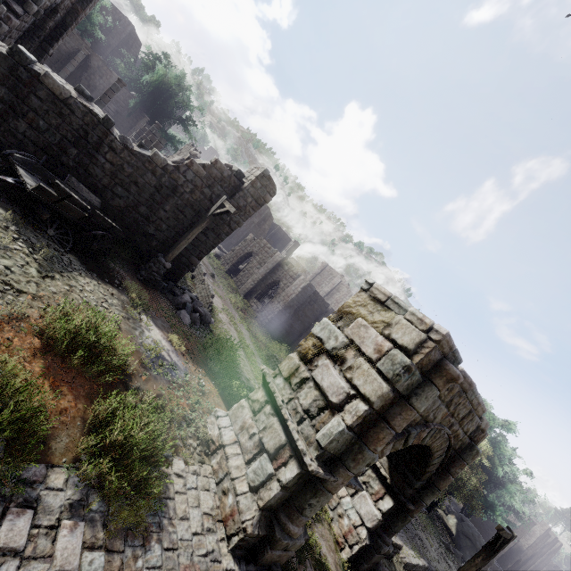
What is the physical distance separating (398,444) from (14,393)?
775 cm

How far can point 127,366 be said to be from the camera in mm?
6762

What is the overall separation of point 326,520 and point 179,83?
44.1 metres

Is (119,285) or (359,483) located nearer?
(359,483)

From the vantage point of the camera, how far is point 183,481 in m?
5.94

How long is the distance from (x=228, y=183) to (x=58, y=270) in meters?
7.88

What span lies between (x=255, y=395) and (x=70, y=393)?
13.5 ft

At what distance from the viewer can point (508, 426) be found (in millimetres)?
28344

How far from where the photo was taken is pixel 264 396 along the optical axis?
7.51m

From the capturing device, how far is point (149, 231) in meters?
12.4

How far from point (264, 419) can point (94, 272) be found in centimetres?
666

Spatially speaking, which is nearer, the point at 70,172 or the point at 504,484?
the point at 70,172

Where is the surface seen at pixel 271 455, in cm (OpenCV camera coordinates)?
(-31, 379, 636)

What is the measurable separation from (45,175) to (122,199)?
2987mm

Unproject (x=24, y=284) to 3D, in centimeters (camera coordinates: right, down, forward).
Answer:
(-540, -3, 591)

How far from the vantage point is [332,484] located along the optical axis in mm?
6031

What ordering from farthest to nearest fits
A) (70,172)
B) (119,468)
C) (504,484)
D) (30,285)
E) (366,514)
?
(504,484)
(70,172)
(366,514)
(30,285)
(119,468)

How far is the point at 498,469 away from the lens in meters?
26.9

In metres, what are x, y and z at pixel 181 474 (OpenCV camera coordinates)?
(-2.18, 3.96, 5.99)

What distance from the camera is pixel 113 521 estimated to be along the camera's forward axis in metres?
4.37

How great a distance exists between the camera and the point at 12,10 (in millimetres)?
10156

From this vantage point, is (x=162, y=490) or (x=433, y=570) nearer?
(x=162, y=490)

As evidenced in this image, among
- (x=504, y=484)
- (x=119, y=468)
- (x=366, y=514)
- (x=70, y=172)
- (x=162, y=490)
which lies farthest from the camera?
(x=504, y=484)
